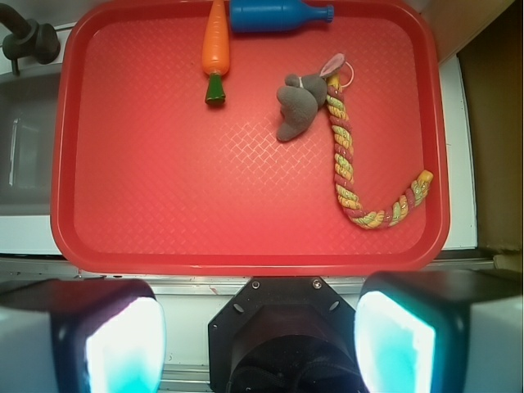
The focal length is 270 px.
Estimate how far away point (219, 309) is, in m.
0.284
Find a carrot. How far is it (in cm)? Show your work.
Position in the image: (215, 49)
Edge pixels: (202, 52), (228, 52)
Apparent size = 228 - 202 = 26 px
Actual size ≈ 2.8 cm
Distance = focal length * actual size / apparent size = 270 * 2.8 / 26 = 29.1 cm
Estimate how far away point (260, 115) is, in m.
0.291
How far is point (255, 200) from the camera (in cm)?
28.5
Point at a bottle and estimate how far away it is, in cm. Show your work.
Position in the image: (250, 15)
Edge pixels: (230, 16), (332, 16)
Apparent size = 332 - 230 = 102 px
Actual size ≈ 11.1 cm
Distance = focal length * actual size / apparent size = 270 * 11.1 / 102 = 29.4 cm
